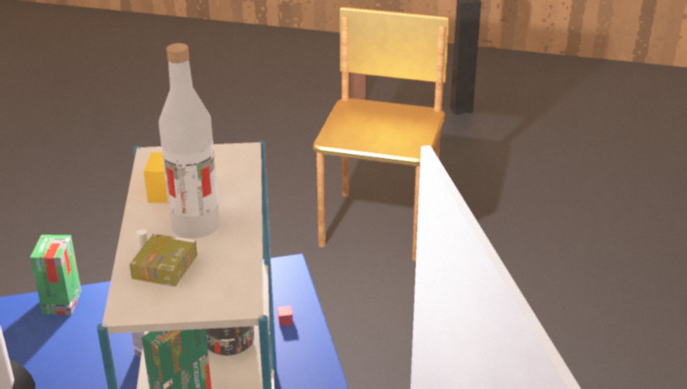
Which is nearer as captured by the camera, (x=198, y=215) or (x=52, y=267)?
(x=198, y=215)

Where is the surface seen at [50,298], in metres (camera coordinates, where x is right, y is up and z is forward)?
(-0.653, -0.232, 2.188)

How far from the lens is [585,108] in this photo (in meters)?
4.878

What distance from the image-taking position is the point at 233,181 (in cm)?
164.5

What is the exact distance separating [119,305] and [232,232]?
0.225 m

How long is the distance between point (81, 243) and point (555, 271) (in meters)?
1.872

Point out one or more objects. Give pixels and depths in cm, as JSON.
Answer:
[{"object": "cap", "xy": [142, 237], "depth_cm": 147.1}, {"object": "block", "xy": [285, 316], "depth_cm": 216.2}]

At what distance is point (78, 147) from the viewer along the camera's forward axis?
4.568m

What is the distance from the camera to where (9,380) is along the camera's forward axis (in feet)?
5.916

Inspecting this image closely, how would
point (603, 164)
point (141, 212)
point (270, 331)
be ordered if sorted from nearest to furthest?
point (141, 212), point (270, 331), point (603, 164)

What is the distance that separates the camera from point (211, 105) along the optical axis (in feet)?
16.129

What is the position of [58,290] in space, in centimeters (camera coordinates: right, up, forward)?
(-63.1, -21.3, 217.4)

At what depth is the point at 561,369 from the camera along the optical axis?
1.688 meters

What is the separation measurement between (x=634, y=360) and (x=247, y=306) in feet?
7.578

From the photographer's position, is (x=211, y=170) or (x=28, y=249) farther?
(x=28, y=249)

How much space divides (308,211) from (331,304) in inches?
24.30

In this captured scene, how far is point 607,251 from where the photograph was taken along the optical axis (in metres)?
3.868

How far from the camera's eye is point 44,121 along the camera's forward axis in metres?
4.781
